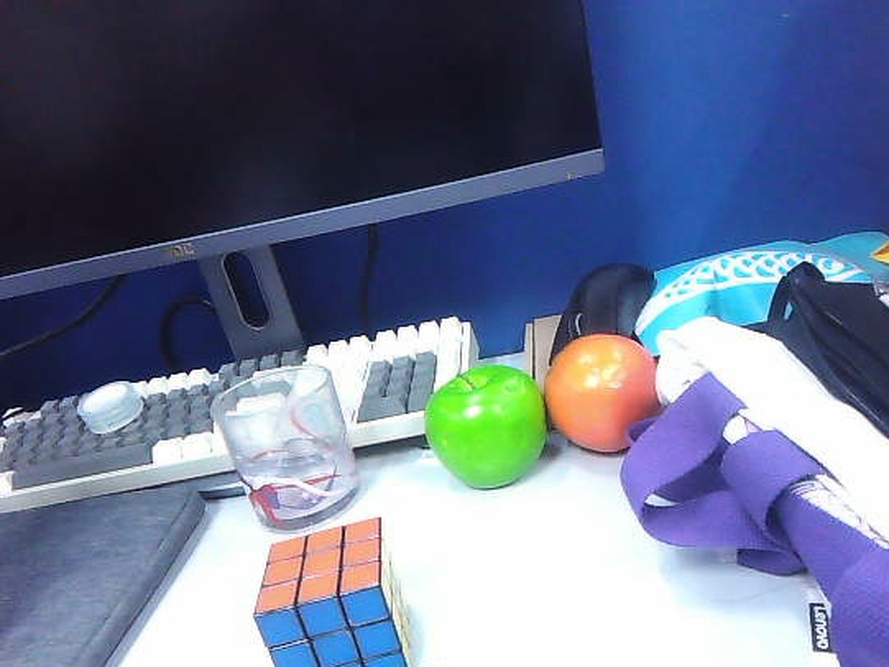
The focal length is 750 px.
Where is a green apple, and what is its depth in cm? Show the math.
Location: (485, 424)
Edges: (441, 460), (541, 389)
Size in the image = √((541 − 441)² + (460 − 389)²) = 123 px
True size ≈ 8.0 cm
Depth = focal length × true size ÷ size in the image = 750 × 8.0 ÷ 123 = 48.8 cm
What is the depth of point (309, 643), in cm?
33.7
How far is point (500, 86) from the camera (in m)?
0.496
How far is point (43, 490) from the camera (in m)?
0.575
